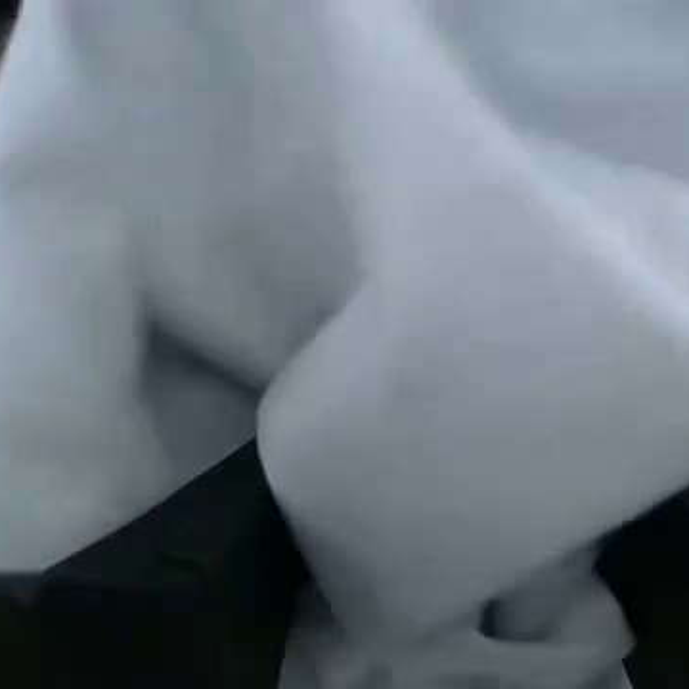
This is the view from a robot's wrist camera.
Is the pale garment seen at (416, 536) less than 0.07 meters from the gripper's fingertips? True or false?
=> True.
